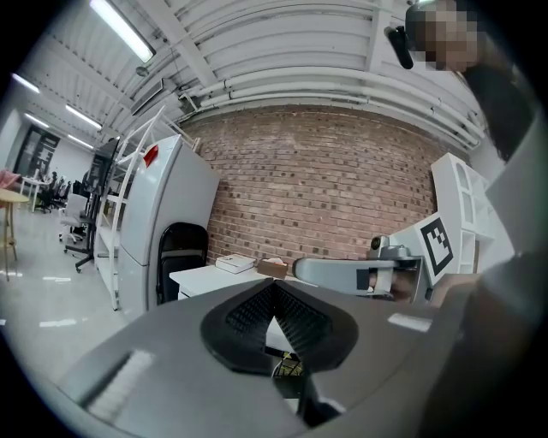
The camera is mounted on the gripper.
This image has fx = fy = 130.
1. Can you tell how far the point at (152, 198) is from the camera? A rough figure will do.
Estimated at 0.60 m.
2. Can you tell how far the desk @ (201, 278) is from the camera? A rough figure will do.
Estimated at 0.58 m.
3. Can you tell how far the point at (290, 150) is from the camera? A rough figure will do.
Estimated at 1.14 m.
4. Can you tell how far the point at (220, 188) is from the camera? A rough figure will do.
Estimated at 1.24 m.
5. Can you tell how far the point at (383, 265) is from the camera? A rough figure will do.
Estimated at 0.10 m.
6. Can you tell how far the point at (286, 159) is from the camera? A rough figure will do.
Estimated at 1.13 m.
